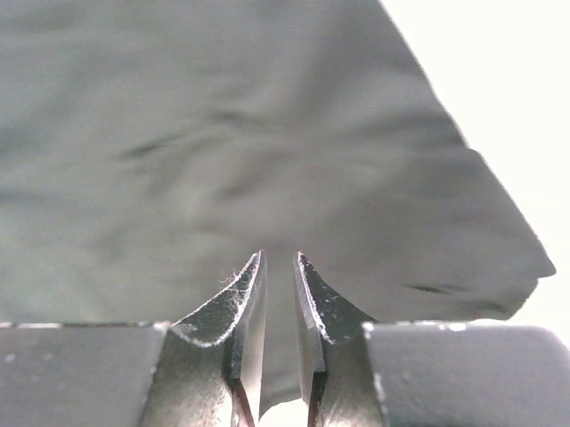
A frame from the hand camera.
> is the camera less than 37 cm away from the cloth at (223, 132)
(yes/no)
yes
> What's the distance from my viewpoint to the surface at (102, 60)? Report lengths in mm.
184
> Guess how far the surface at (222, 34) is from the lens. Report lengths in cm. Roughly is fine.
18
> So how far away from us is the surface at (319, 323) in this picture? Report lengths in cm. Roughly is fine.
8
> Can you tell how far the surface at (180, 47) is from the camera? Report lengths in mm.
179
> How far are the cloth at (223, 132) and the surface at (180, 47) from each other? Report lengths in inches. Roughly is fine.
2
